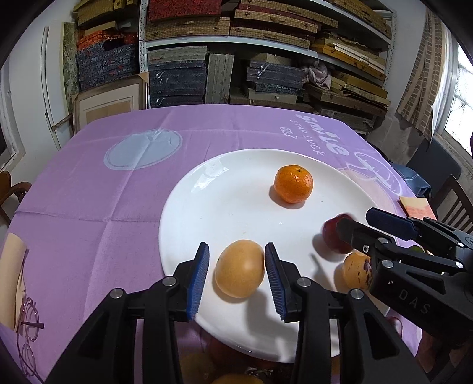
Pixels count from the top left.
- the tangerine width (real): 5 centimeters
- the tan round fruit located at (x=239, y=272) vs the white plate closest: The tan round fruit
- range to the speckled orange-yellow fruit located at (x=355, y=270): 13 centimeters
- spatial distance the white plate located at (x=231, y=207) to the tan round fruit located at (x=239, y=272): 10 centimeters
- distance from camera to the tangerine: 20 centimeters
- spatial distance the tangerine located at (x=293, y=184) to the speckled orange-yellow fruit located at (x=355, y=270): 11 centimeters
